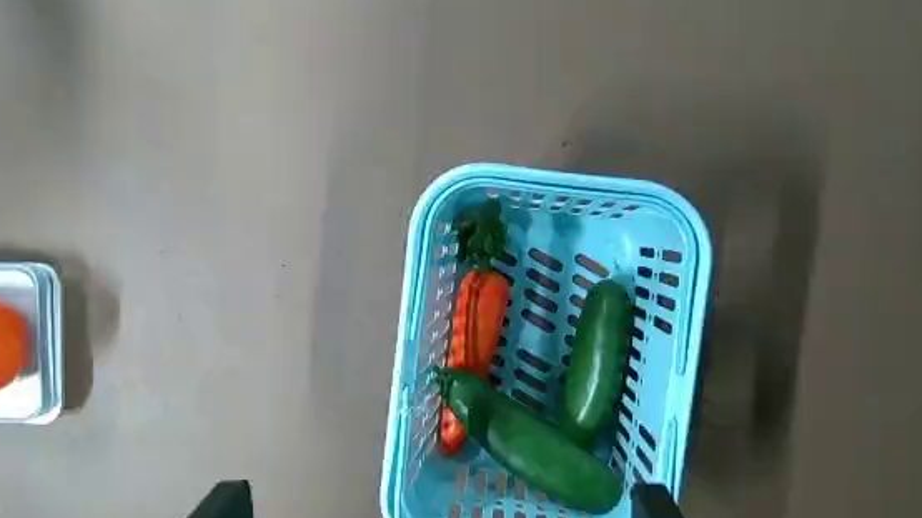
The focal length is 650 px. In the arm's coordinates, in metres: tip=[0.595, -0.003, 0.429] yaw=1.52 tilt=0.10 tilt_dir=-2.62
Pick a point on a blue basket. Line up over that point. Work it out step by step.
Blue basket: at (538, 367)
Going straight down, the gripper lands at: (498, 312)
Gap right in the picture: about 0.035 m
Gap up in the picture: about -0.053 m
Picture right, in the arm's axes = (cos(yaw), sin(yaw)) = (cos(1.52), sin(1.52)) = (0.051, 0.999)
Picture up, in the arm's axes = (-sin(yaw), cos(yaw)) = (-0.999, 0.051)
Move = gap right * picture right + gap up * picture up = 0.035 * (0.051, 0.999) + (-0.053) * (-0.999, 0.051) = (0.055, 0.032) m
New position = tip + move = (0.595, -0.003) + (0.055, 0.032) = (0.650, 0.029) m
Length of the move = sqrt(0.055^2 + 0.032^2) = 0.064 m
Already lined up (within 0.02 m)? 0.064 >= 0.02, so no
